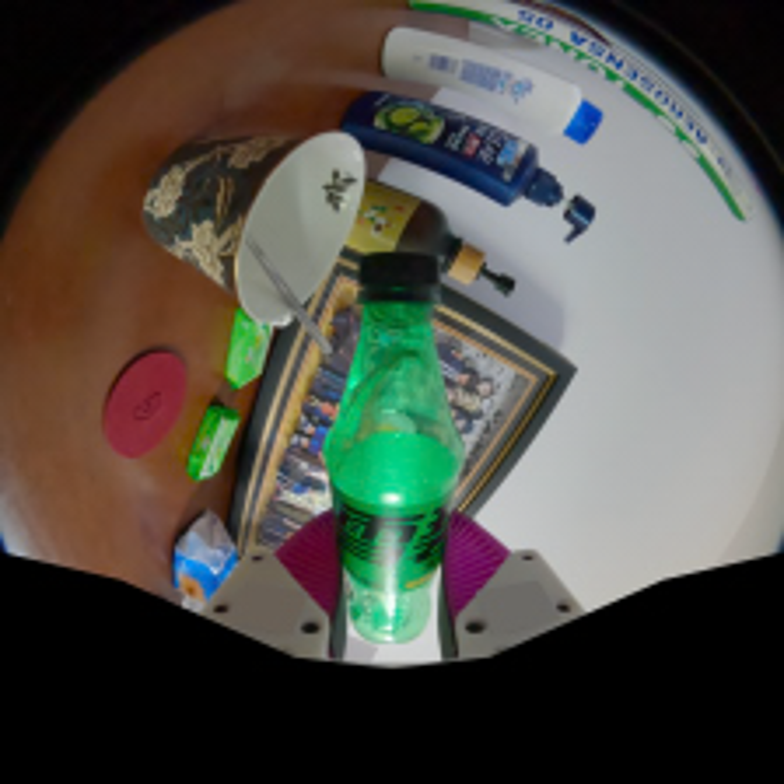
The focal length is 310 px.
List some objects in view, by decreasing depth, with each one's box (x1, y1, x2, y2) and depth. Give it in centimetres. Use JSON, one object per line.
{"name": "framed photo", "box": [228, 259, 578, 553], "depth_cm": 37.6}
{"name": "blue and white packet", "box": [172, 511, 238, 612], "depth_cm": 28.8}
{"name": "green wrapped candy", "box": [189, 406, 242, 480], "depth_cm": 26.8}
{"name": "green wrapped candy", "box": [224, 308, 273, 388], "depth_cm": 25.9}
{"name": "brown pump bottle", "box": [346, 182, 514, 294], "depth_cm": 22.2}
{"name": "red round coaster", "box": [105, 350, 186, 458], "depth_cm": 16.9}
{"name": "metal spoon", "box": [245, 238, 332, 357], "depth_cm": 14.2}
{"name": "black floral cup", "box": [144, 133, 364, 326], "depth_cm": 13.7}

